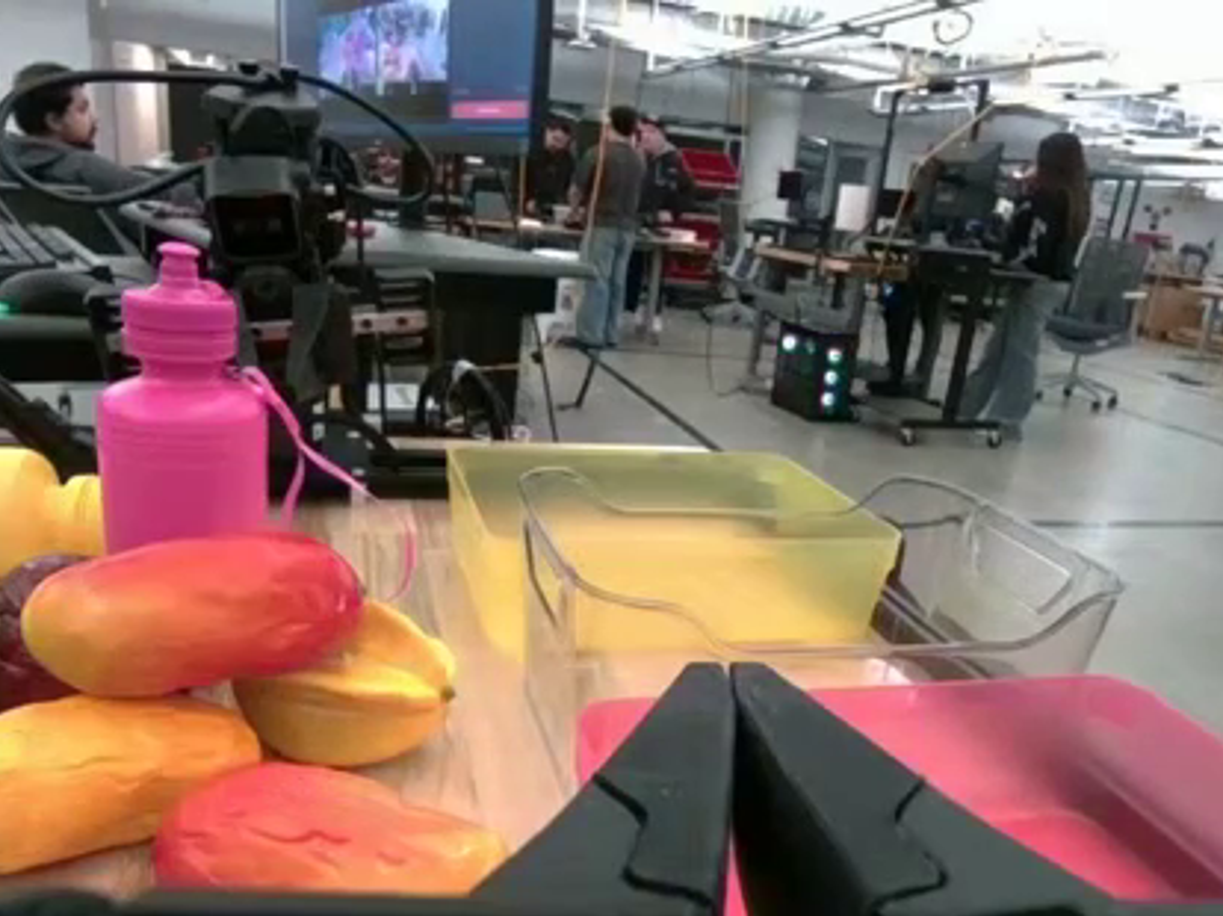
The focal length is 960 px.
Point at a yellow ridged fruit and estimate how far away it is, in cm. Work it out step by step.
Pixel: (344, 713)
Opposite edges: (271, 747), (444, 644)
Size in the image = sqrt((444 - 271)^2 + (747 - 644)^2) = 201 px
Physical size ≈ 7.9 cm
Depth = focal length * physical size / size in the image = 960 * 7.9 / 201 = 37.7 cm
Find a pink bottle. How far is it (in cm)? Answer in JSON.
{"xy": [178, 415], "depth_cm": 39.6}
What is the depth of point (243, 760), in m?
0.36
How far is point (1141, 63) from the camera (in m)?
5.37
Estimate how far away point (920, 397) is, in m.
5.41
